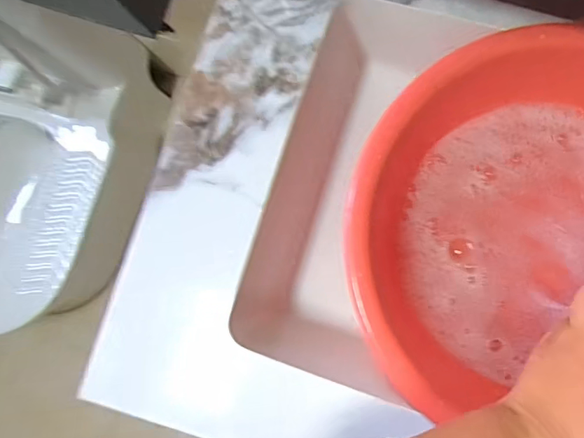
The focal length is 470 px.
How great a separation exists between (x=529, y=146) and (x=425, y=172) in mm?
109

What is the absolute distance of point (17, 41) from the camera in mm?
885

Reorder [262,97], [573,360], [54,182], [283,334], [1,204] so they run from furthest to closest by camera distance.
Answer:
1. [1,204]
2. [54,182]
3. [283,334]
4. [262,97]
5. [573,360]

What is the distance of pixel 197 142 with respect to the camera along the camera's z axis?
423mm

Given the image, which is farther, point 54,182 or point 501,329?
point 54,182

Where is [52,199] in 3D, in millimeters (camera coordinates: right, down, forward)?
(-483, -42, 1108)

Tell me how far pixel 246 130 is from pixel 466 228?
229mm

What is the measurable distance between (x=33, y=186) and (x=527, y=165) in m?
1.097

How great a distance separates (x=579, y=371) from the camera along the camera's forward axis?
0.243 metres

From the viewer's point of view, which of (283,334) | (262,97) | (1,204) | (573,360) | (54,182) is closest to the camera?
(573,360)

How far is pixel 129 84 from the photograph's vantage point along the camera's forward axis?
44.79 inches

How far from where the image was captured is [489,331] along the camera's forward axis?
0.430 meters

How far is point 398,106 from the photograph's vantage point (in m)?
0.374

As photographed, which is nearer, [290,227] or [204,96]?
[204,96]

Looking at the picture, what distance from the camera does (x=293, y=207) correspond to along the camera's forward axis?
1.650 feet

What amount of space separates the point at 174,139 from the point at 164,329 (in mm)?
162

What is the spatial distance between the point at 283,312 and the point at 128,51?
0.814 m

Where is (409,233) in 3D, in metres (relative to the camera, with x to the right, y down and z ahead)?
(0.118, 0.015, 0.452)

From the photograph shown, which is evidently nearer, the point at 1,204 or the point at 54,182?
the point at 54,182

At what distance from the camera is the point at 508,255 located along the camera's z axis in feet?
1.433

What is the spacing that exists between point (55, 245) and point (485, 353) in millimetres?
915

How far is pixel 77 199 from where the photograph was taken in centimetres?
110.3

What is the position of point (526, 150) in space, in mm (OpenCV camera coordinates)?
(236, -69, 437)
